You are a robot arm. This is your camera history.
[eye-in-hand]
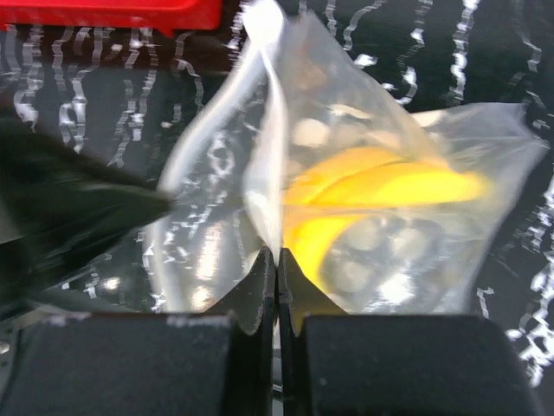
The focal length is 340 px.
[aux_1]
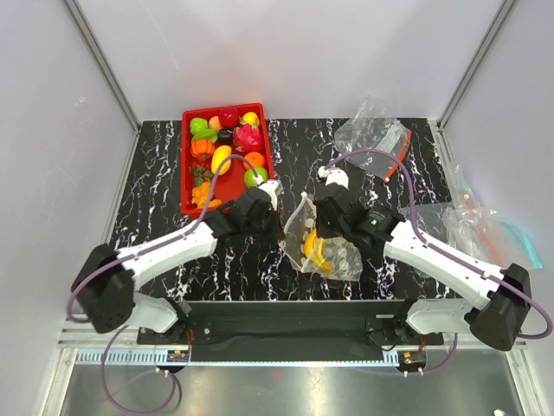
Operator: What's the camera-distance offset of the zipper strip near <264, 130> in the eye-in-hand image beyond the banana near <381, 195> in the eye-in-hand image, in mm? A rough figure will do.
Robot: The zipper strip near <264, 130> in the eye-in-hand image is farther from the camera than the banana near <381, 195> in the eye-in-hand image by 41 mm.
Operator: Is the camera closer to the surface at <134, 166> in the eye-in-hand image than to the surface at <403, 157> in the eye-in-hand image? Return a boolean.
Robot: false
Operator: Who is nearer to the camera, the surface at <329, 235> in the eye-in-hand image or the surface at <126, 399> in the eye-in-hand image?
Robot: Between the surface at <329, 235> in the eye-in-hand image and the surface at <126, 399> in the eye-in-hand image, the one that comes first in depth is the surface at <126, 399> in the eye-in-hand image.
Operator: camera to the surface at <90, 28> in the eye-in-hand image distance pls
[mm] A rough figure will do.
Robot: The depth of the surface at <90, 28> in the eye-in-hand image is 330 mm.
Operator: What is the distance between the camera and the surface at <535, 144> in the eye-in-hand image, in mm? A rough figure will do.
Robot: The camera's distance to the surface at <535, 144> in the eye-in-hand image comes out to 275 mm.
